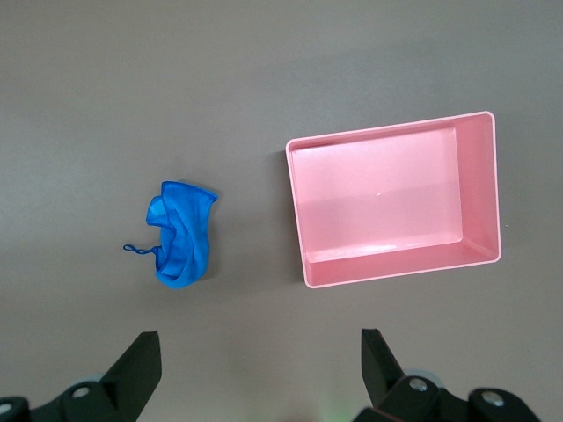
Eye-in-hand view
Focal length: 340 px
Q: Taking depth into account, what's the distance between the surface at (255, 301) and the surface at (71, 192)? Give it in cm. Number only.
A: 40.2
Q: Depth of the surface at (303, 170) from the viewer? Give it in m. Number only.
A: 0.619
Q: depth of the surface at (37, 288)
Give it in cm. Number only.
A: 65.9
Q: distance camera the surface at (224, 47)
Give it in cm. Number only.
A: 58.8
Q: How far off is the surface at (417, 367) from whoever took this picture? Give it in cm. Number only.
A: 68.3
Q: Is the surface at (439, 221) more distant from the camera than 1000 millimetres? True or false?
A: False.
